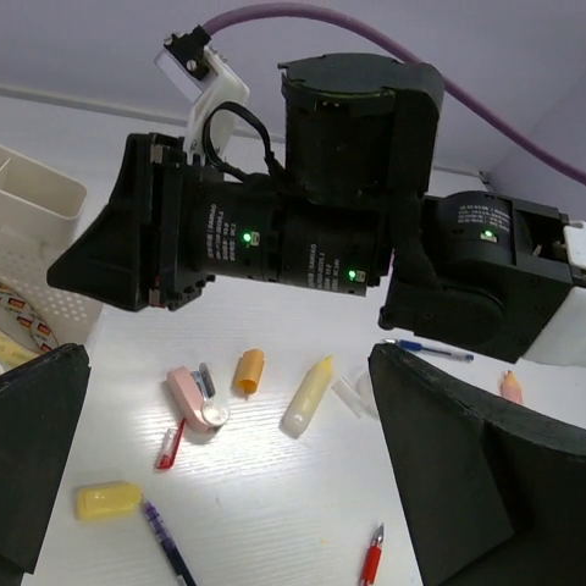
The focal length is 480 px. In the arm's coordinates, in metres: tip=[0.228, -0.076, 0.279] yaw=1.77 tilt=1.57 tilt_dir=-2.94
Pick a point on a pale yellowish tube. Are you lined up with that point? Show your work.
Pale yellowish tube: pixel (300, 409)
Going straight down, the gripper lands at: (109, 542)
Error right in the picture ≈ 0.161 m
Error up in the picture ≈ 0.130 m
Picture right, in the arm's axes = (cos(yaw), sin(yaw)) = (cos(1.77), sin(1.77)) = (-0.198, 0.980)
Picture up, in the arm's axes = (-sin(yaw), cos(yaw)) = (-0.980, -0.198)
Move = error right * picture right + error up * picture up = 0.161 * (-0.198, 0.980) + 0.130 * (-0.980, -0.198) = (-0.159, 0.132) m
Goal = tip + move = (0.228, -0.076) + (-0.159, 0.132) = (0.069, 0.056) m
Distance to move = sqrt((-0.159)^2 + 0.132^2) = 0.207 m
Lined up (within 0.02 m)? 0.207 >= 0.02, so no
